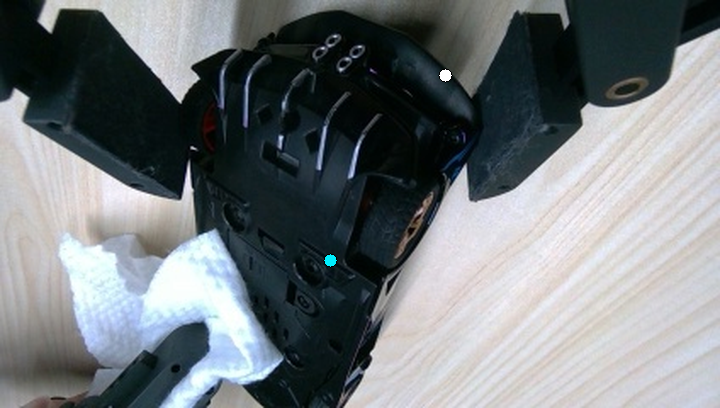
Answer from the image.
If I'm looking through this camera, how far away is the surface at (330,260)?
Depth: 8.3 cm.

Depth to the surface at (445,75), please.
Around 7.7 cm.

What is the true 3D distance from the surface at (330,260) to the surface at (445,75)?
About 4.7 cm apart.

